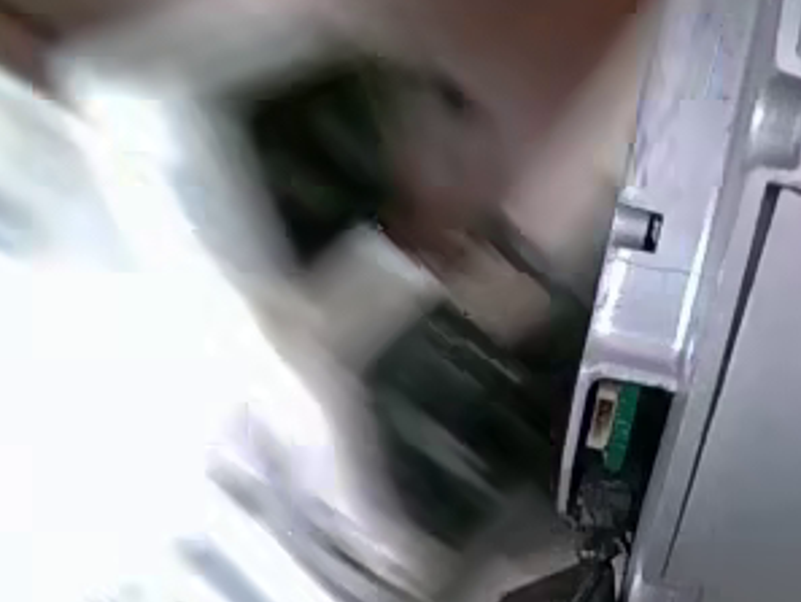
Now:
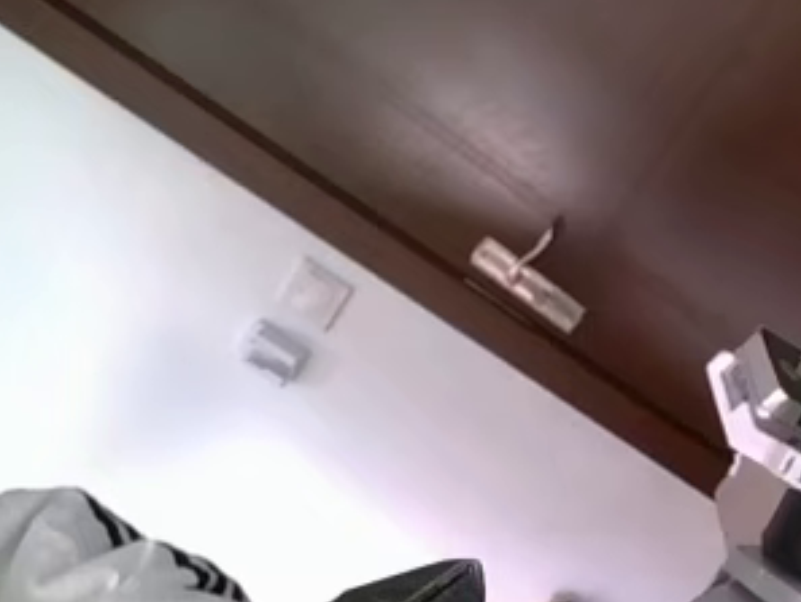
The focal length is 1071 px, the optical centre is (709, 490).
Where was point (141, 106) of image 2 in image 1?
out of view
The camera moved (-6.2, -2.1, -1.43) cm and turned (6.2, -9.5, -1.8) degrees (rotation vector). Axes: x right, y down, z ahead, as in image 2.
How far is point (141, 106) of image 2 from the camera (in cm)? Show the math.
Same point in image 1: out of view, so can't triangulate
Estimated depth ≈ 97.0 cm
